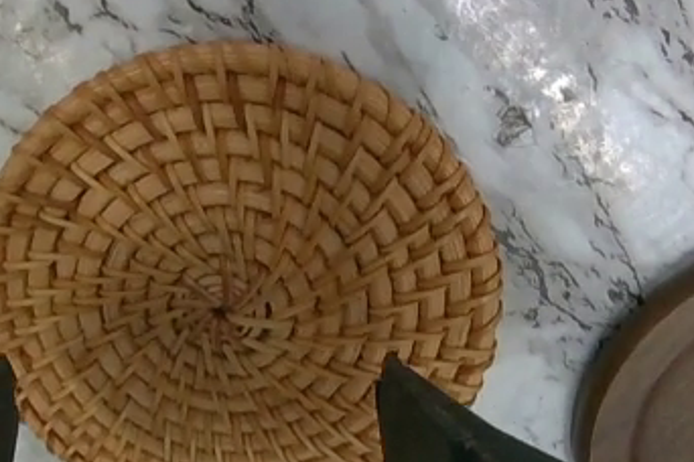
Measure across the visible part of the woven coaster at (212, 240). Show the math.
Real size ≈ 10.2 cm
Opposite edges: (56, 453), (409, 109)
Size in pixels = √((409 − 56)² + (453 − 109)²) = 493 px
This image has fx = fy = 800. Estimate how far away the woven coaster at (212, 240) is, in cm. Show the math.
Depth = focal length × real size / size in pixels = 800 × 10.2 / 493 = 16.6 cm
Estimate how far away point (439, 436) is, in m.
0.11
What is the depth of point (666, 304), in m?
0.15
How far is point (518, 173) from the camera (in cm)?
15.0
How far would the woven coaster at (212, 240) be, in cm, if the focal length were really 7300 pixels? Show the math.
Depth = focal length × real size / size in pixels = 7300 × 10.2 / 493 = 151.0 cm
